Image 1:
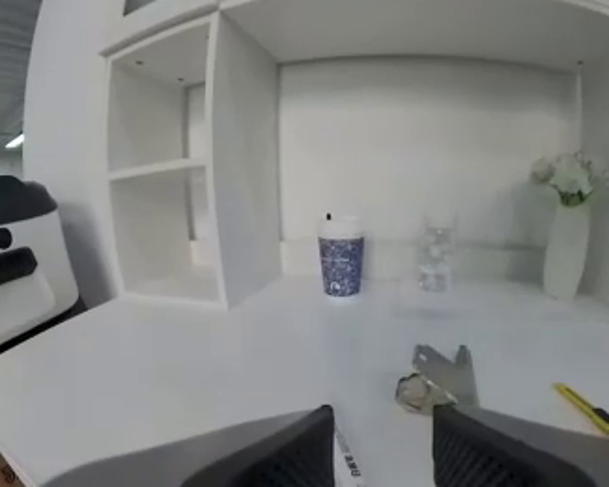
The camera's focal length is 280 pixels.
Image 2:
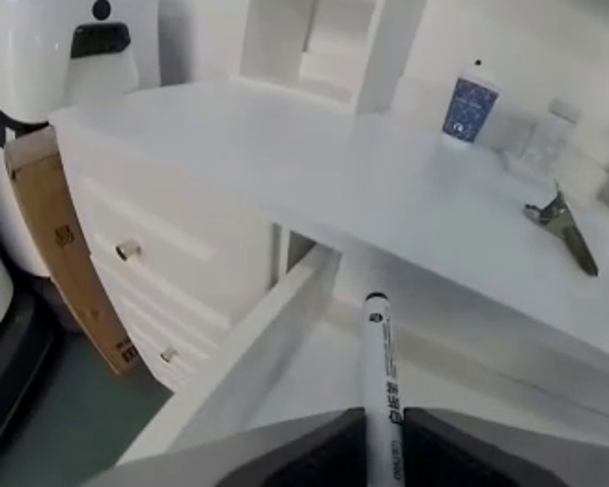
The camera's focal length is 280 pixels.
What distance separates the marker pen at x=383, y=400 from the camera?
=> 10.6 cm
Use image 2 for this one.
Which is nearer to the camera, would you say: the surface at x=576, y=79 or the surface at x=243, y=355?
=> the surface at x=243, y=355
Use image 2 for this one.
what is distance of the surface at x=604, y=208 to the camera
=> 37.8 cm
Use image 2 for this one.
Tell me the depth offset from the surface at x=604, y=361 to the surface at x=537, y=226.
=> 13.0 cm
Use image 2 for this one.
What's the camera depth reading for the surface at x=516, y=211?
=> 25.6 cm
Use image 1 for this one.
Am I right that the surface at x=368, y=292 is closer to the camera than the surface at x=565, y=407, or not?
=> no
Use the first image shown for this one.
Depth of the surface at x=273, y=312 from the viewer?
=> 47.2 cm
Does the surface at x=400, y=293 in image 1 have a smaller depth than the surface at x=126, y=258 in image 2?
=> no
